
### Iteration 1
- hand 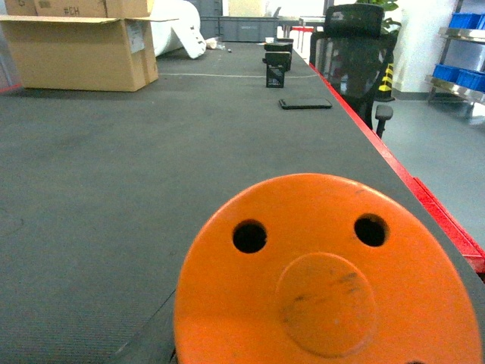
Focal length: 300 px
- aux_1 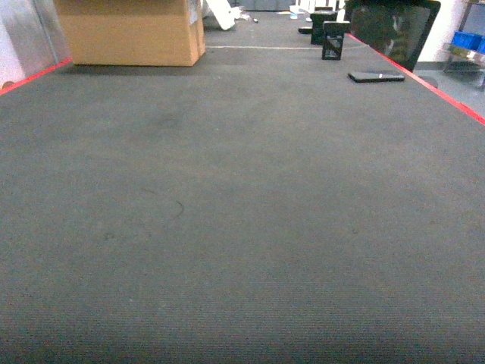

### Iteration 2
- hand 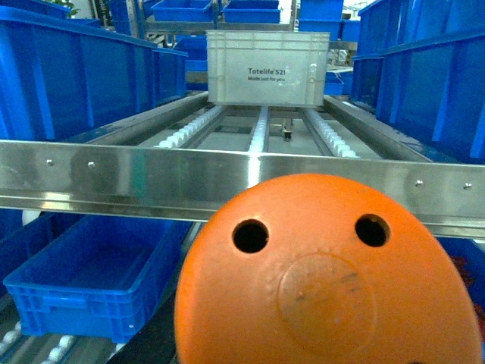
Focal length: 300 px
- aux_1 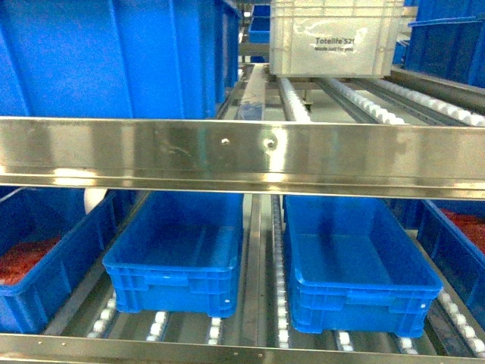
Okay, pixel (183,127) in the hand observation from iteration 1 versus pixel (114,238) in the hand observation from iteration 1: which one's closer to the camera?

pixel (114,238) in the hand observation from iteration 1

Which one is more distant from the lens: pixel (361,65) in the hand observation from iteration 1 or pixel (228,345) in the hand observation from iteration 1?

pixel (361,65) in the hand observation from iteration 1

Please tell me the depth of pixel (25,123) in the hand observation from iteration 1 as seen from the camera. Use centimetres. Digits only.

84.2

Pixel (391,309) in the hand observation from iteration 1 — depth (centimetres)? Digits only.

7.3

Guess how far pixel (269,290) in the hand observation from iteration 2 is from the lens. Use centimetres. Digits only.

6.8

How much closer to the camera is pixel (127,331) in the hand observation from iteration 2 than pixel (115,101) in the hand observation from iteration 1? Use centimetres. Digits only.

31.4

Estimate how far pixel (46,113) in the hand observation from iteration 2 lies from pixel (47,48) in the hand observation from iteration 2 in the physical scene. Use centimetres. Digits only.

8.5

